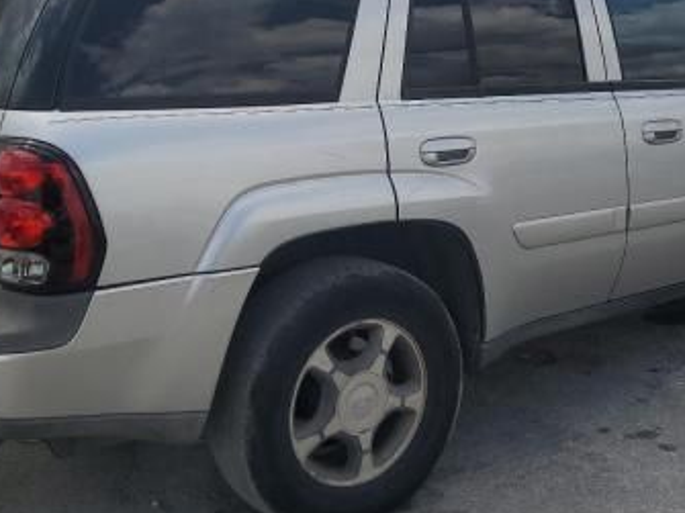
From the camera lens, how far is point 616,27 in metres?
3.57

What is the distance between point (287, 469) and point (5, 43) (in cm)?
136

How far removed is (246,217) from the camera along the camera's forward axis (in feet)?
8.75

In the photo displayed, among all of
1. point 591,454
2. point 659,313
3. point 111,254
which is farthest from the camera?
point 659,313

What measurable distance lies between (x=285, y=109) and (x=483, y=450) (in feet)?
4.90

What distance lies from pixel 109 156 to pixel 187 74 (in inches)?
13.1

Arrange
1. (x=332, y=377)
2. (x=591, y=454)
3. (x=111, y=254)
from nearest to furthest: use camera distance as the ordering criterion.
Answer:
(x=111, y=254), (x=332, y=377), (x=591, y=454)

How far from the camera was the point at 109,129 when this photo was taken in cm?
252

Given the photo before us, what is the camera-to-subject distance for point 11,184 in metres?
2.49

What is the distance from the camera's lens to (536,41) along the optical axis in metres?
3.36

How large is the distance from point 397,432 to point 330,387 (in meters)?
0.31

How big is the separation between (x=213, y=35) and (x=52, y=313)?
828 mm

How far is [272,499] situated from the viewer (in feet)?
9.50

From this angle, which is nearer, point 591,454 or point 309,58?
point 309,58

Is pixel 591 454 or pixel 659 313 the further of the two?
pixel 659 313

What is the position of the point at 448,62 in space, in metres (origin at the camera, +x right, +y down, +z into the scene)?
(0.33, -0.60, 3.13)

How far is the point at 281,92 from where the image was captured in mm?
2798

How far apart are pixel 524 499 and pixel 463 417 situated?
0.65m

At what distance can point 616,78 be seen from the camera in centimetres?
354

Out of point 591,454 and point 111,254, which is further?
point 591,454

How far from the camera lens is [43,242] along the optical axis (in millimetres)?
2491

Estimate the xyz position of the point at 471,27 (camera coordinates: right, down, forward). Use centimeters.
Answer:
(41, -72, 319)

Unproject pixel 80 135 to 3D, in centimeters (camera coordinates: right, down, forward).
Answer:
(-63, -29, 248)
